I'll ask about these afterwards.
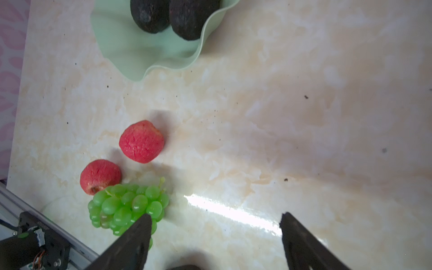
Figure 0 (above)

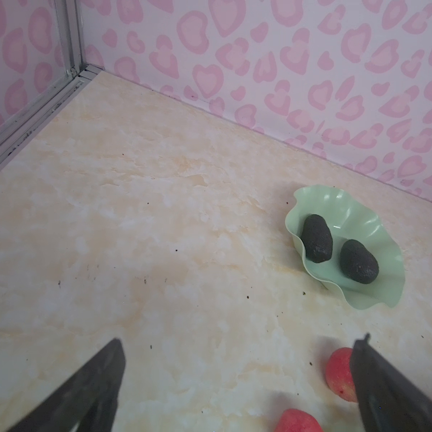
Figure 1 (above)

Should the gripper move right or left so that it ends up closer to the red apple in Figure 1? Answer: Right.
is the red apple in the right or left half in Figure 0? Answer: Left.
